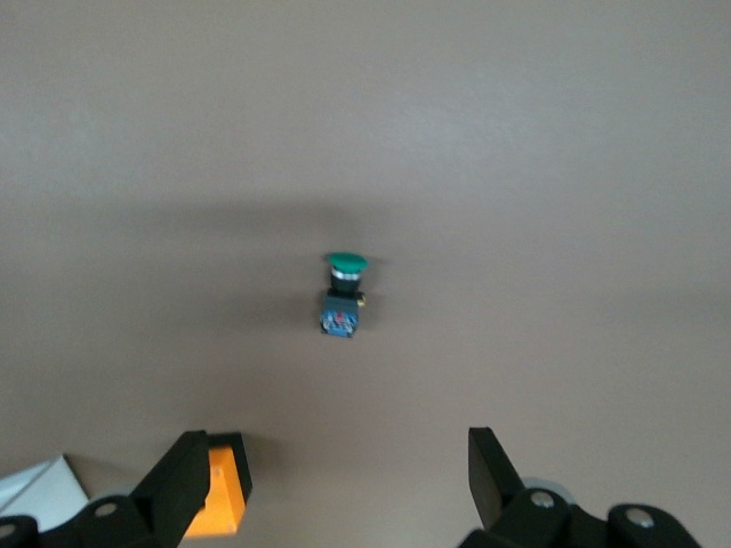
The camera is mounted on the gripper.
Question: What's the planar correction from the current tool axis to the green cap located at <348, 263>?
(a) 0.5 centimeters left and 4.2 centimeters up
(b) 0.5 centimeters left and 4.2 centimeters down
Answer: a

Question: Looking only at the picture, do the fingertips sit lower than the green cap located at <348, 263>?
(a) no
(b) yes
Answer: b

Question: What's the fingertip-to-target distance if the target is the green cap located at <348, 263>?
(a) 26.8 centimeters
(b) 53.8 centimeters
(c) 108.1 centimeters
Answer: a

